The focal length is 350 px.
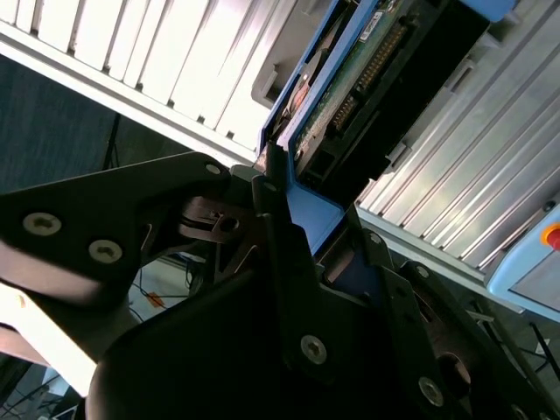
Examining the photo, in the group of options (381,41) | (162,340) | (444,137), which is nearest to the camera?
(162,340)

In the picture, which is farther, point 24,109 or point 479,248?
point 24,109

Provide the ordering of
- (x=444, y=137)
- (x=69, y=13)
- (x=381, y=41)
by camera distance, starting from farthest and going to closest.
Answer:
(x=444, y=137) > (x=69, y=13) > (x=381, y=41)

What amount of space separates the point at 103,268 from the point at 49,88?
1416 mm

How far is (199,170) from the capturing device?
10.5cm

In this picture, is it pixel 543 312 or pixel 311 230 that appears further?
pixel 543 312

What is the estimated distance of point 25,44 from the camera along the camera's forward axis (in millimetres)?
379

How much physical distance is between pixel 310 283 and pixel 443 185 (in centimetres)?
44.8

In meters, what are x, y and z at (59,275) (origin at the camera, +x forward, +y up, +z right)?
(0.063, -0.012, -0.040)

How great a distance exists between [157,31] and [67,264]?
1.260 ft

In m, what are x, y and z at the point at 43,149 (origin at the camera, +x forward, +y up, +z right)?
(1.293, 0.222, -0.889)

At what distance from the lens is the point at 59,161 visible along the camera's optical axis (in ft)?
4.320

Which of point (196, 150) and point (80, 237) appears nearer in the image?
point (80, 237)

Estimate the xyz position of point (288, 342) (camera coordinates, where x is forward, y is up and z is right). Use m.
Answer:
(0.065, -0.025, 0.002)

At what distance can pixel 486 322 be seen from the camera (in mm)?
1571

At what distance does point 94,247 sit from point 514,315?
2152 mm

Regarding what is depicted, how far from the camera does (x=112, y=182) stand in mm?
85

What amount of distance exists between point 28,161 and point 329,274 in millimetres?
1557

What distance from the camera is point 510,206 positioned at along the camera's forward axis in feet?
1.605

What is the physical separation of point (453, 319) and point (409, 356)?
39 mm

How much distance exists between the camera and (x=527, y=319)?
175.4cm

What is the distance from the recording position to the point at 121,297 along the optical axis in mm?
69

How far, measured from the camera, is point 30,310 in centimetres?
6.6
